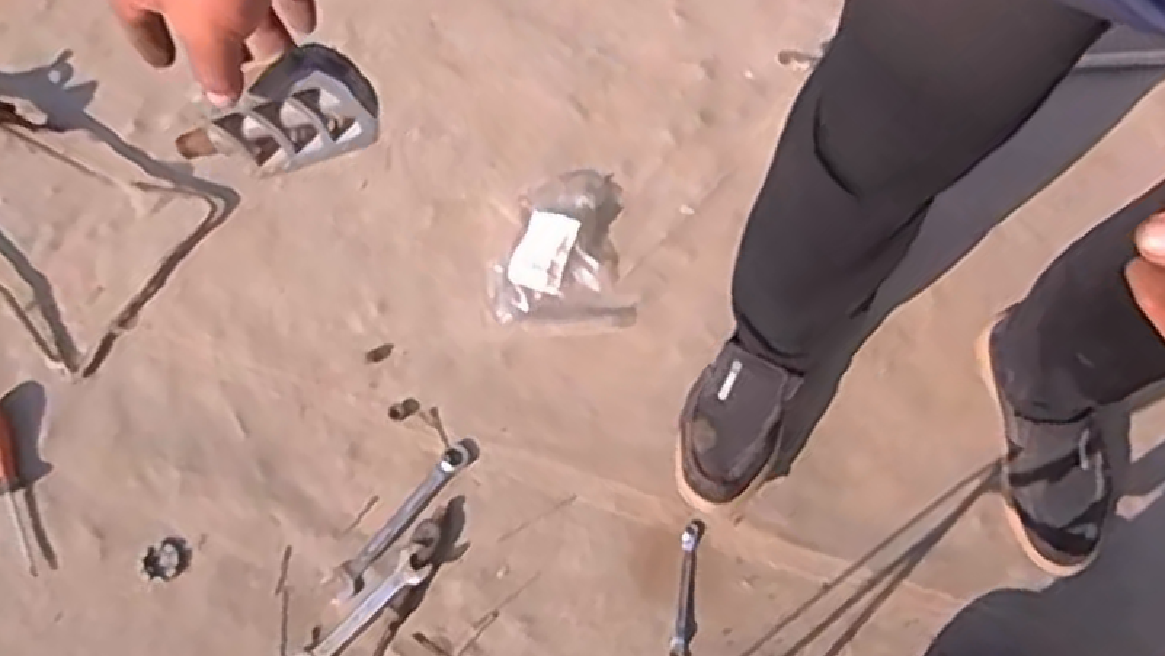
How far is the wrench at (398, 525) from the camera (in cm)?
106.4
